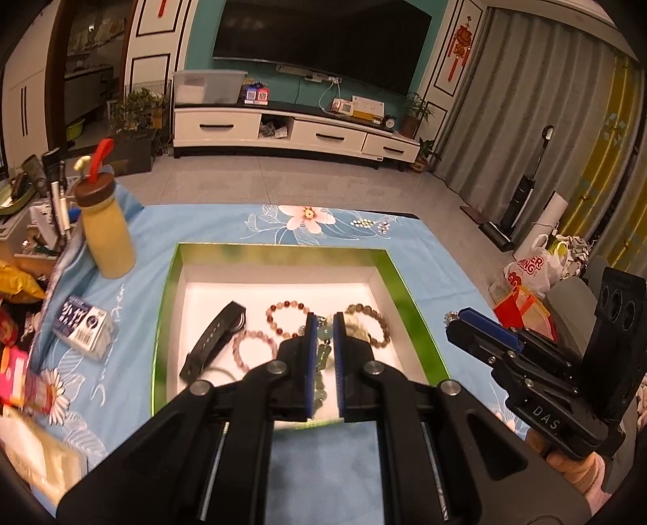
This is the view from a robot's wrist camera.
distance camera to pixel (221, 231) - 39 cm
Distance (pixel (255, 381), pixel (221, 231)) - 36 cm
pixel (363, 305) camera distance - 35 cm
